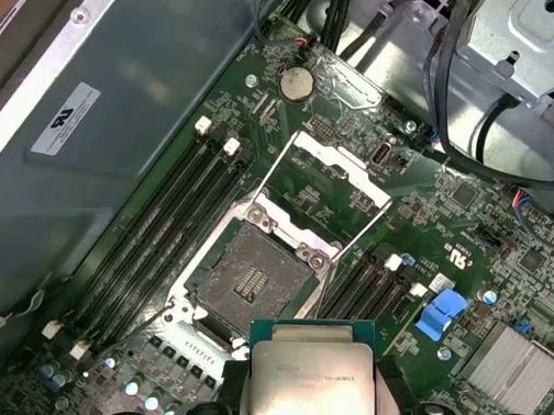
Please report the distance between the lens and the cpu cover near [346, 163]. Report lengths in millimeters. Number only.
265

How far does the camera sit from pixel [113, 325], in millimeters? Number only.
266

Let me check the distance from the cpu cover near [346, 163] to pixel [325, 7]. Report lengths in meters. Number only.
0.11

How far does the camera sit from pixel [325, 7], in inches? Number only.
11

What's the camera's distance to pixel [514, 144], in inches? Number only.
11

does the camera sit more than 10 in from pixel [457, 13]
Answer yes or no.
no

